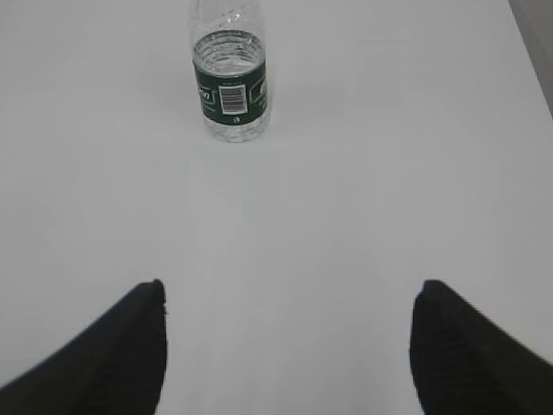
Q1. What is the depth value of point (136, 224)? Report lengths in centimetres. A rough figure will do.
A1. 41 centimeters

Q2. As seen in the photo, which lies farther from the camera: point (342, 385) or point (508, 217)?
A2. point (508, 217)

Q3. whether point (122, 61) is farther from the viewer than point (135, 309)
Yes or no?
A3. yes

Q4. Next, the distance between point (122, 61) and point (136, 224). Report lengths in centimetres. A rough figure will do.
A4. 21 centimeters

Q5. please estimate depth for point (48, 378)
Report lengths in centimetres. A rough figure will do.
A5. 8 centimeters

